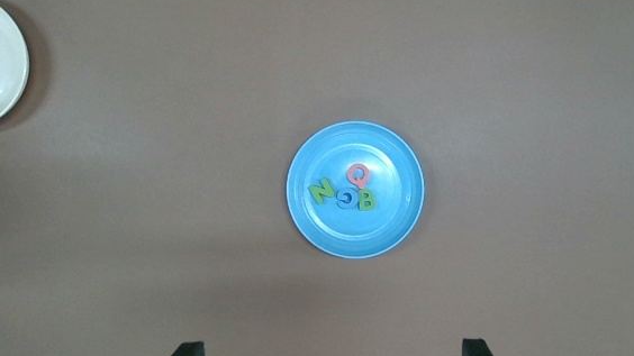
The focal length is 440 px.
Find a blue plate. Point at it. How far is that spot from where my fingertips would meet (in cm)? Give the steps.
Where the fingertips would meet: pixel (333, 347), depth ≈ 16.4 cm
Blue plate: pixel (355, 182), depth ≈ 64.0 cm
Forward = object depth - fingertip depth = 64.0 - 16.4 = 47.6 cm
Right of the fingertips ≈ 0.1 cm
Down from the fingertips ≈ -7.0 cm
Total distance = √(forward² + right² + down²) = √(47.6² + 0.1² + (-7.0)²) = 48.1 cm
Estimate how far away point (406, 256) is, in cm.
65.2
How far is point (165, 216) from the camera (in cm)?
64.7
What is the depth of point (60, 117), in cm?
64.2
